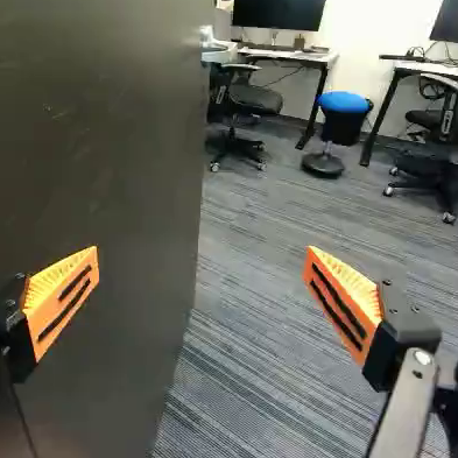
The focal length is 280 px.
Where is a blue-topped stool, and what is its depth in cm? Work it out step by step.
Position in the image: (344, 108)
Opposite edges: (314, 173), (350, 92)
Size in the image = sqrt((350 - 314)**2 + (173 - 92)**2) = 89 px
True size ~ 60.3 cm
Distance = focal length * true size / size in the image = 280 * 60.3 / 89 = 189.7 cm
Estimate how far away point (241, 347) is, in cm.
106.2
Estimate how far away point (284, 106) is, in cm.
305.0
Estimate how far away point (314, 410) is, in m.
0.90
